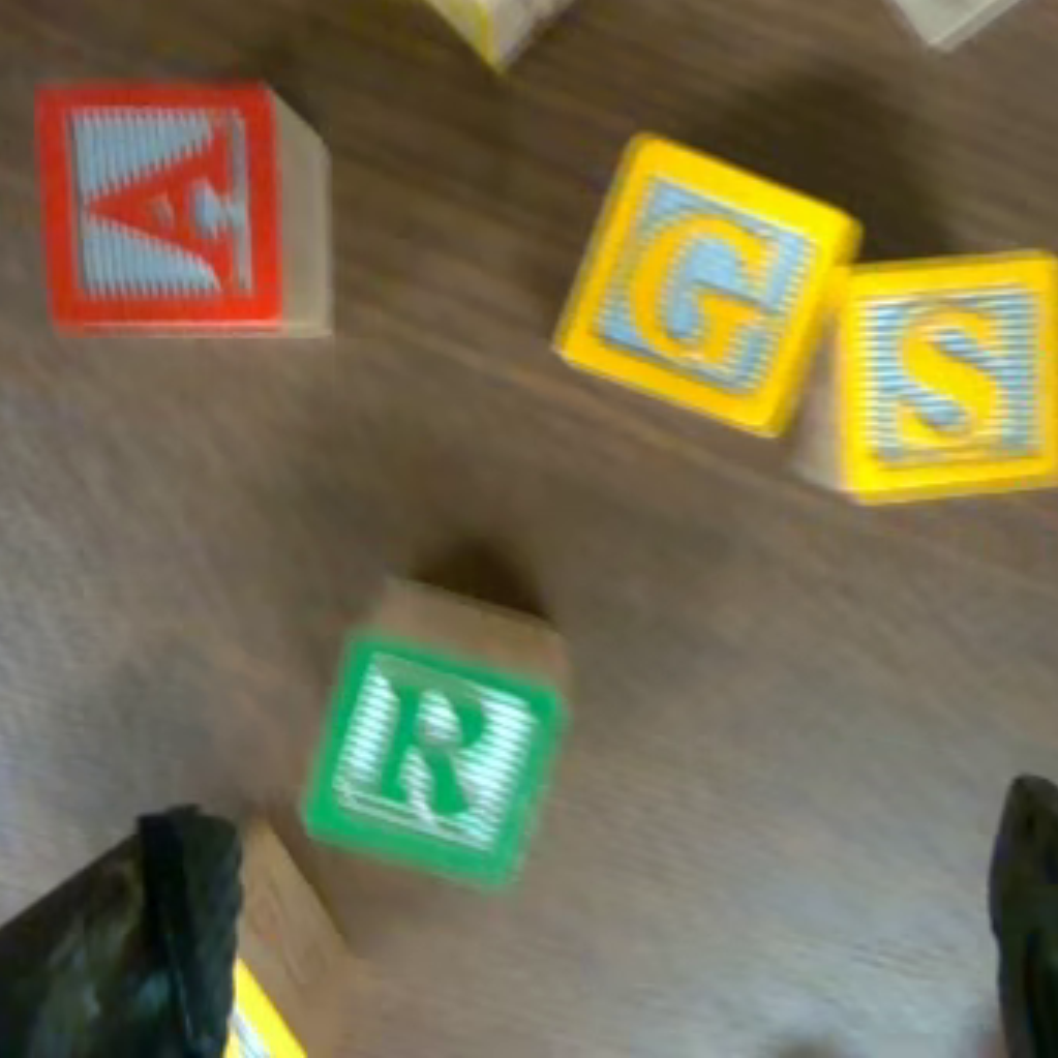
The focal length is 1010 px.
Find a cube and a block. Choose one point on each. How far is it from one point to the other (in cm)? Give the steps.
Cube: at (445, 721), depth: about 13.8 cm
Block: at (184, 162), depth: about 12.8 cm
Difference across the image: about 8.0 cm
Depth difference = 13.8 - 12.8 = 1.0 cm
Distance = sqrt(difference across the image^2 + depth difference^2) = sqrt(8.0^2 + 1.0^2) = 8.1 cm
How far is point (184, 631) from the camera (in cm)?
16.7
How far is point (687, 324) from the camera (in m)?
0.131
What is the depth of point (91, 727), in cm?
16.9
